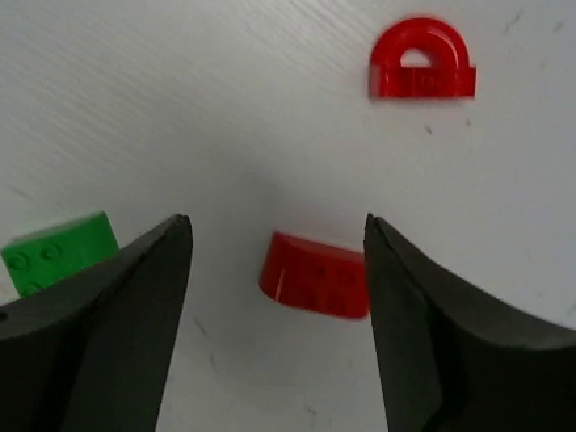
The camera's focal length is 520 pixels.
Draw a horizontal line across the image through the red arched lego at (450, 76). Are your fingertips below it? yes
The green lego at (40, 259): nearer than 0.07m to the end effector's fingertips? no
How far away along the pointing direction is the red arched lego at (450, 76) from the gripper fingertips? 109mm
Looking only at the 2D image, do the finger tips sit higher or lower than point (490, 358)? higher
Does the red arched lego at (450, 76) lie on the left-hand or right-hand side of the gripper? right
